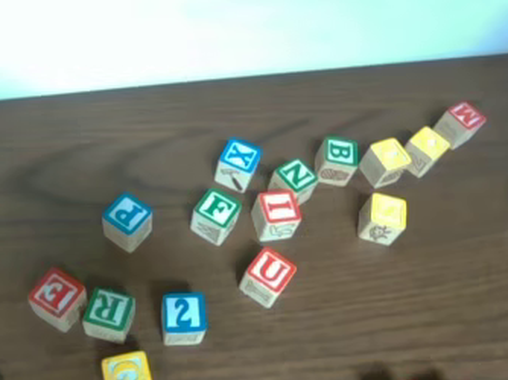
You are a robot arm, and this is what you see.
Operator: If this photo were flipped upside down, would the yellow block at <128, 379> appear below the red-edged block at <57, 298>?
Robot: no
Operator: Taking the top-left corner as the origin, which would have the maximum y pixel coordinate, the yellow block at <128, 379> or the red-edged block at <57, 298>?
Robot: the yellow block
